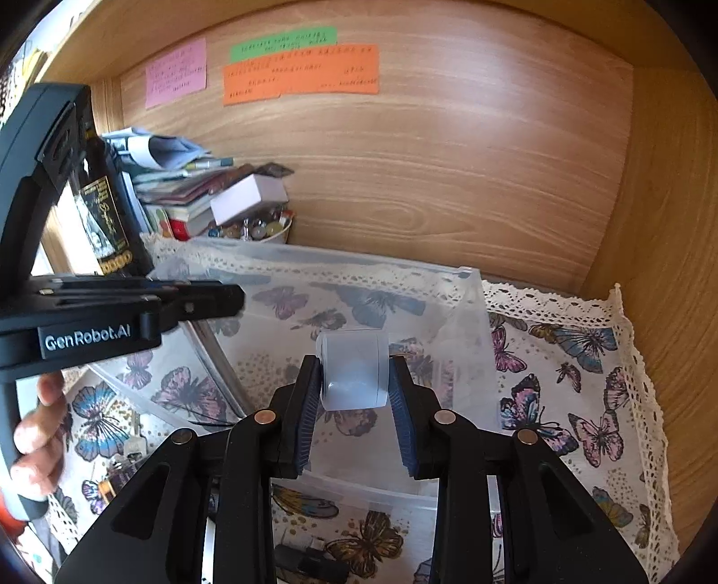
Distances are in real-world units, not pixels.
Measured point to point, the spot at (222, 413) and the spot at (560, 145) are 41.6 cm apart.
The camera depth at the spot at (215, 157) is 32.9 cm.
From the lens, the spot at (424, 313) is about 26.0 cm away.
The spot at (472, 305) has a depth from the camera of 17.4 cm.
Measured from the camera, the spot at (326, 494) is 13.4 cm away.
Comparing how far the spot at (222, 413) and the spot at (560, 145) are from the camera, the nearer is the spot at (222, 413).
